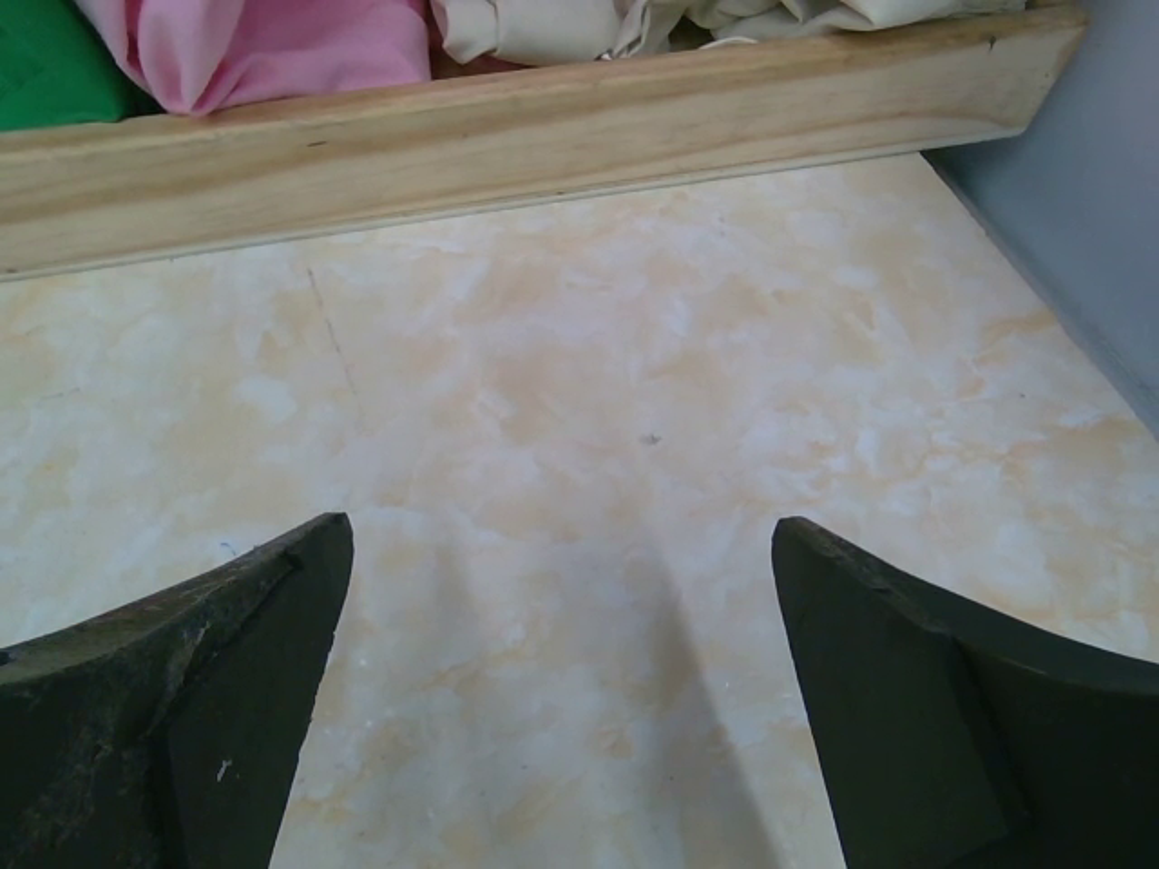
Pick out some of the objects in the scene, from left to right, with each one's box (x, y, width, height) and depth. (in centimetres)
1. wooden plank: [0, 5, 1085, 274]; 25.4 cm
2. green cloth: [0, 0, 156, 130]; 23.1 cm
3. pink cloth: [76, 0, 353, 114]; 21.7 cm

